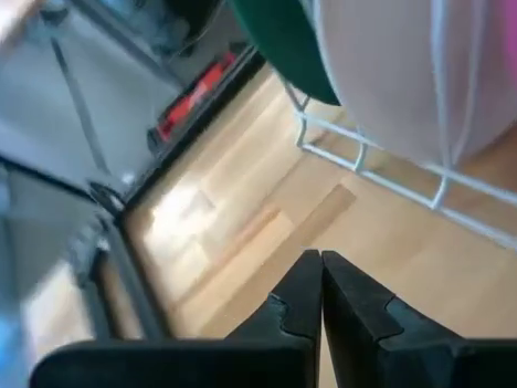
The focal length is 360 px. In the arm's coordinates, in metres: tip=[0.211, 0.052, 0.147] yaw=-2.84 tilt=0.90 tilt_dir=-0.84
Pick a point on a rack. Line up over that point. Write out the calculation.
Rack: at (445, 170)
Going straight down, the gripper lands at: (415, 323)
Gap right in the picture ≈ 0.038 m
Gap up in the picture ≈ 0.100 m
Picture right, in the arm's axes = (cos(yaw), sin(yaw)) = (cos(-2.84), sin(-2.84)) = (-0.955, -0.297)
Picture up, in the arm's axes = (-sin(yaw), cos(yaw)) = (0.297, -0.955)
Move = gap right · picture right + gap up · picture up = 0.038 · (-0.955, -0.297) + 0.100 · (0.297, -0.955) = (-0.007, -0.107) m
Target = tip + move = (0.211, 0.052) + (-0.007, -0.107) = (0.204, -0.055) m
Distance to move = √((-0.007)² + (-0.107)²) = 0.107 m
Lined up before the move (within 0.02 m)? 0.107 ≥ 0.02, so no
